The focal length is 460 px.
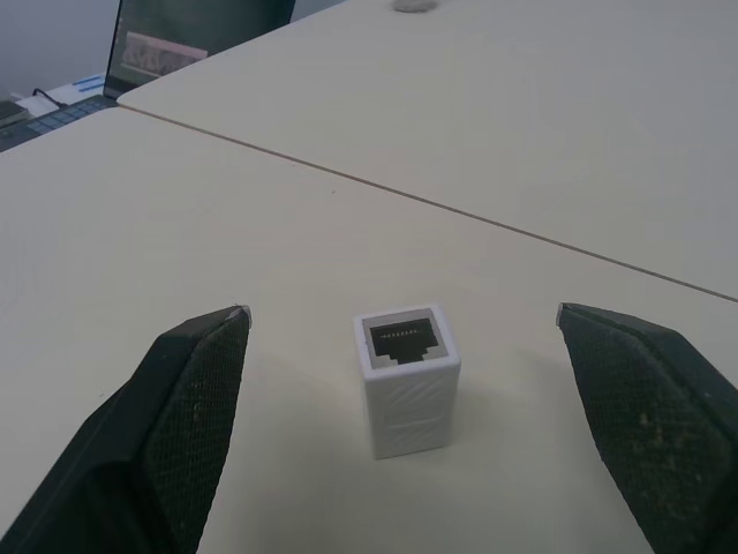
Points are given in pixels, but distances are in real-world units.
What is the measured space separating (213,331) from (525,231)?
13.8cm

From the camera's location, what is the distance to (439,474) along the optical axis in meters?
0.11

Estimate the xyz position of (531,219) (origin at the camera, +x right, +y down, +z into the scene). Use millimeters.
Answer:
(66, -24, 186)

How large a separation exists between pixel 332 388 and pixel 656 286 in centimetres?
11.7

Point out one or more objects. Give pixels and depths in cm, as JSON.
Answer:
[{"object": "white coupler", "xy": [406, 377], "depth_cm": 9.4}]

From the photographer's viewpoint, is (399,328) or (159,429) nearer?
(159,429)

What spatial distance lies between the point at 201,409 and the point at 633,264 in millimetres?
155

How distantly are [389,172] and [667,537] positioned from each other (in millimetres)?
179

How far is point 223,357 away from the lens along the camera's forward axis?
83mm

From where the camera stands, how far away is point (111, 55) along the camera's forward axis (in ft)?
2.67

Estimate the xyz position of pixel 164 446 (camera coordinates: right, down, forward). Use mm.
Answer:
(-28, 23, 61)

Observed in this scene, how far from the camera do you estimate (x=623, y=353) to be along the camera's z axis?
76 mm

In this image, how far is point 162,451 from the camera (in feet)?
0.20

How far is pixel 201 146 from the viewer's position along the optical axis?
0.790 ft

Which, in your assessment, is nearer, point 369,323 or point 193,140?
point 369,323

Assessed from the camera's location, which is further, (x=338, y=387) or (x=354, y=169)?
(x=354, y=169)

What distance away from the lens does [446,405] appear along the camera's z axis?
0.10 metres

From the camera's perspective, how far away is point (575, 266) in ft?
0.54
